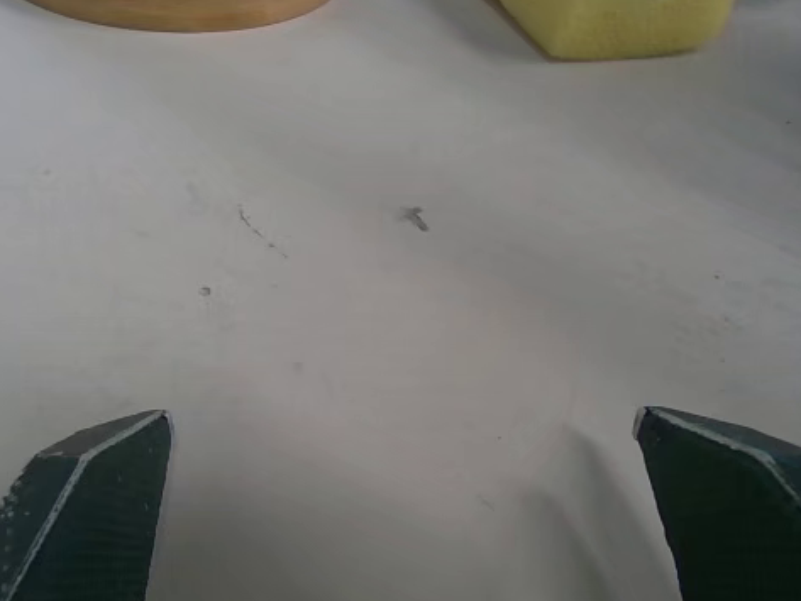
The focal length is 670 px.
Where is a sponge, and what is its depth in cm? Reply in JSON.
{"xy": [580, 21], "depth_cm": 20.3}
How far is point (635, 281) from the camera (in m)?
0.144
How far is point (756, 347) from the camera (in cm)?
13.1
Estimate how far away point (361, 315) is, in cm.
13.2
